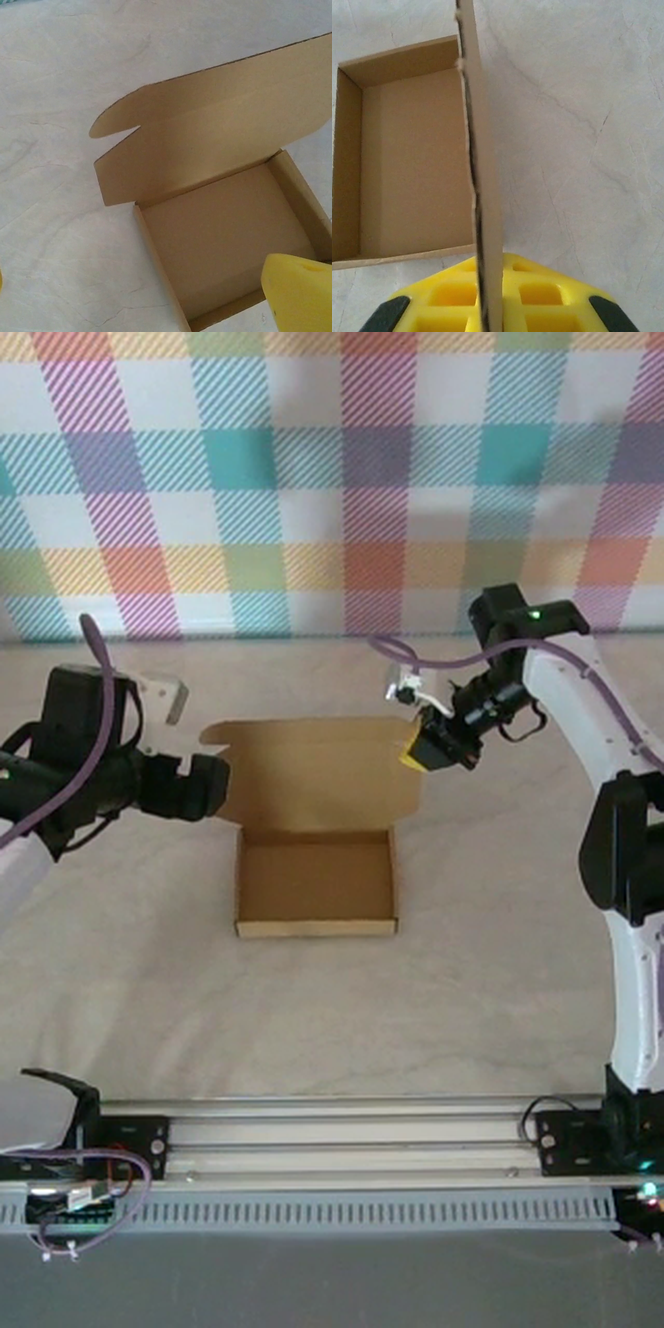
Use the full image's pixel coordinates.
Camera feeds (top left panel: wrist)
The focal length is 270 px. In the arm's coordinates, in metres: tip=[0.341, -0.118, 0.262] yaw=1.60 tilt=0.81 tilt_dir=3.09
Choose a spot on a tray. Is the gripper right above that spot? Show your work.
Tray: at (222, 235)
Where the gripper would land: (114, 267)
Error right in the image ≈ 0.135 m
Error up in the image ≈ 0.035 m
Image right, in the arm's axes = (cos(yaw), sin(yaw)) = (cos(1.60), sin(1.60)) = (-0.029, 1.000)
Image up, in the arm's axes = (-sin(yaw), cos(yaw)) = (-1.000, -0.029)
Move = error right · image right + error up · image up = 0.135 · (-0.029, 1.000) + 0.035 · (-1.000, -0.029) = (-0.039, 0.134) m
Goal = tip + move = (0.341, -0.118) + (-0.039, 0.134) = (0.302, 0.016) m
Length of the move = √((-0.039)² + 0.134²) = 0.140 m
Lined up (within 0.02 m)? 0.140 ≥ 0.02, so no
